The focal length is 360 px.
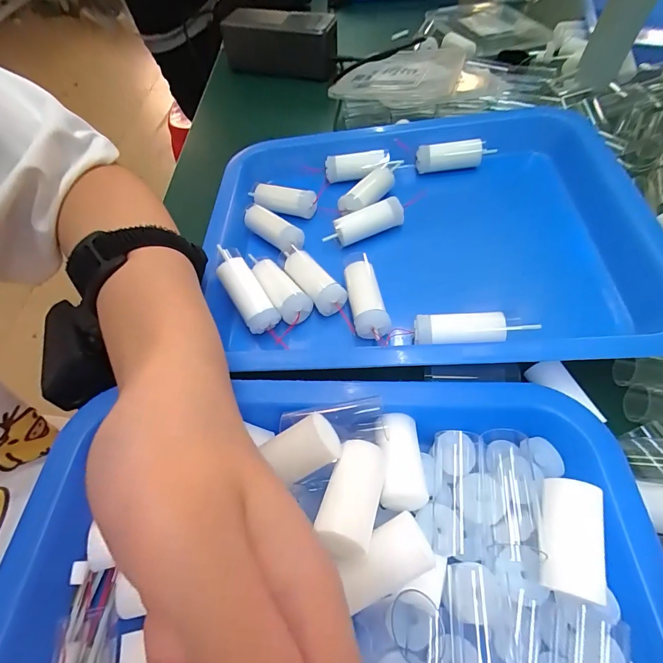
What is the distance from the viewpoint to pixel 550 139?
28.9 cm

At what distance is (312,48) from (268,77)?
0.261 ft

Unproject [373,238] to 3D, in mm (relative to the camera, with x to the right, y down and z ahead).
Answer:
(31, -69, 272)

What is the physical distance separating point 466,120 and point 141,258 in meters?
0.265

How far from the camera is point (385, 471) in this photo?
0.153 m

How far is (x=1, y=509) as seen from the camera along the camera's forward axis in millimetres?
279

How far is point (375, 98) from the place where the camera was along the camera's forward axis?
0.355 meters

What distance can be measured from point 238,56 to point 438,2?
0.330m

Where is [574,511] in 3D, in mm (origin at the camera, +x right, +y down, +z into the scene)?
(95, 71, 143)

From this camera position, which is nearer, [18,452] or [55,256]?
[55,256]

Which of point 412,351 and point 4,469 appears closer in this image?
point 412,351

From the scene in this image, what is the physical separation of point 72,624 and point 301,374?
0.460 ft

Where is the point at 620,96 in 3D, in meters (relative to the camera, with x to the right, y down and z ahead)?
(0.282, -0.230, 0.356)

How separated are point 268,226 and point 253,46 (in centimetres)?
31.0

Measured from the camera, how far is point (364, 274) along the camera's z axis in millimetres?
239

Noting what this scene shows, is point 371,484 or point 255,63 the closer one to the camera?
point 371,484

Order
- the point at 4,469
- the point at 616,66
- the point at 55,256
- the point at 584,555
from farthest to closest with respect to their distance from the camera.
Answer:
1. the point at 616,66
2. the point at 4,469
3. the point at 55,256
4. the point at 584,555

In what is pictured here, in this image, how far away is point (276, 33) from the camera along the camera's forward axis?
0.413 m

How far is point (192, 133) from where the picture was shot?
0.638 meters

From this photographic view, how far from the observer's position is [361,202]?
10.63 inches

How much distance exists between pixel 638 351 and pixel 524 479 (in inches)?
3.28

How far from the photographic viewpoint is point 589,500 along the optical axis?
142 mm

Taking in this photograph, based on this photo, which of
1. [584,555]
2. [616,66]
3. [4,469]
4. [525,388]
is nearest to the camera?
[584,555]
